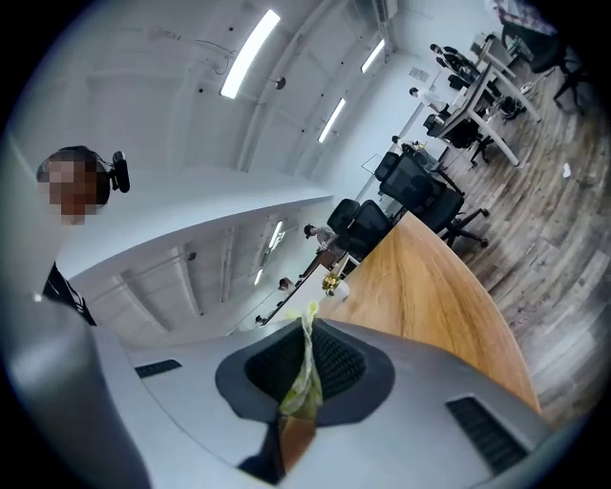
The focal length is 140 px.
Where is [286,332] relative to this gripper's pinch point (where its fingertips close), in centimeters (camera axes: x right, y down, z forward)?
(-0.7, 0.0, -2.4)

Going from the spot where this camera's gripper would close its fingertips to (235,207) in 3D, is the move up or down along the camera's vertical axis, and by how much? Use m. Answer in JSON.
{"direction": "up", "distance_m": 0.601}

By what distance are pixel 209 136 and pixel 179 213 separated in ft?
5.591

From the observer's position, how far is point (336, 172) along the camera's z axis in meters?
4.541

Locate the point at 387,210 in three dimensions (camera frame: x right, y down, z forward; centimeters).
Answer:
(254.3, -119.0, 426.6)

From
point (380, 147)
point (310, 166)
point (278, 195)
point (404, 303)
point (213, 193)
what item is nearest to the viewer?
point (404, 303)

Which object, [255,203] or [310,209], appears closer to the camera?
[255,203]

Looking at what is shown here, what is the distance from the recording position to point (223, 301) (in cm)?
545.7

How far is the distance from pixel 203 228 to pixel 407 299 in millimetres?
1856

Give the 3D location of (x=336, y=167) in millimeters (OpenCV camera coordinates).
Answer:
(946, -2701, 4478)

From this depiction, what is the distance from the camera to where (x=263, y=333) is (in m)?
0.075

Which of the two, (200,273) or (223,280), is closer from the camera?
(200,273)

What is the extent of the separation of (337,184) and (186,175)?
14.031 ft

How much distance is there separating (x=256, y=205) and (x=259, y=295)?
17.258 ft

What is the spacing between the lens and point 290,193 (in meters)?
3.138

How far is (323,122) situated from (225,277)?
6.094 metres

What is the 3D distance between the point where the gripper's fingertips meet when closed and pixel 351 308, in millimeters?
463

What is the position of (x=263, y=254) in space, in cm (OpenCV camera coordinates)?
(-183.9, 29.9, 579.2)

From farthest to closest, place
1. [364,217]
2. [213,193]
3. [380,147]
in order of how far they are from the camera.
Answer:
[380,147] → [213,193] → [364,217]

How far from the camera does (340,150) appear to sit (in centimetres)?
418.7

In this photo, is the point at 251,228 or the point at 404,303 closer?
the point at 404,303

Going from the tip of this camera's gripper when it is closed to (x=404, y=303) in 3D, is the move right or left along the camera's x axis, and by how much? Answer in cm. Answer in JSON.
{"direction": "right", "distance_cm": 20.4}

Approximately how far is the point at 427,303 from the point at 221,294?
6852mm

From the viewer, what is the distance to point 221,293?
17.961 feet

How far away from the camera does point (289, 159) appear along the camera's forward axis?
12.592ft

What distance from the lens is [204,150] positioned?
198.0 cm

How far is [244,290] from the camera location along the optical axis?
6.213 m
